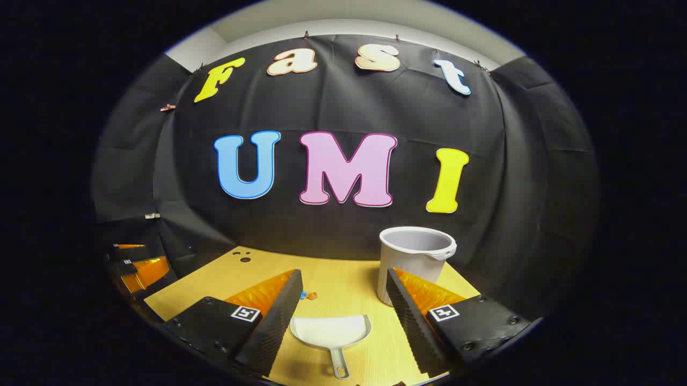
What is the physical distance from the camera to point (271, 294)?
0.306 ft

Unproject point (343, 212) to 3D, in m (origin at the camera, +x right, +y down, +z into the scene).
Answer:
(-0.002, 0.065, 0.665)

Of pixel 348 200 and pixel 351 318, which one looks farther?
pixel 348 200

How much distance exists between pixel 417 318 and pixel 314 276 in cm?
61.0

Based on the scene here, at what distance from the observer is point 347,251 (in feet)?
2.33

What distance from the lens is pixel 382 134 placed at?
0.59 metres

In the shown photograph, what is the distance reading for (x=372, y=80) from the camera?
21.05 inches

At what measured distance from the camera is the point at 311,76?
532mm

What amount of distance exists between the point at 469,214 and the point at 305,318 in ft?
2.68

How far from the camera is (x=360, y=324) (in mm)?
339

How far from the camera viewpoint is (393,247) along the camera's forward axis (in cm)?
40.0

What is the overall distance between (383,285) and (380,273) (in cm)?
4.6

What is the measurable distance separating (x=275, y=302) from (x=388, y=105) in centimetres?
71.0

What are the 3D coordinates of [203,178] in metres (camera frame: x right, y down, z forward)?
(-0.661, -0.099, 0.603)

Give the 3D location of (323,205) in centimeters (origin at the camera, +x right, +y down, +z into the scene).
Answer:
(-8.1, 3.4, 65.8)

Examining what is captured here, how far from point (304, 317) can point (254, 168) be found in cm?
62.2

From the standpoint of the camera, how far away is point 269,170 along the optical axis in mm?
613

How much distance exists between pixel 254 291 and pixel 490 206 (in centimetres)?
97.9

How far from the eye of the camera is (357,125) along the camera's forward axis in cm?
58.5

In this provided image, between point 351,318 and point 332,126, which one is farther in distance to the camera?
point 332,126
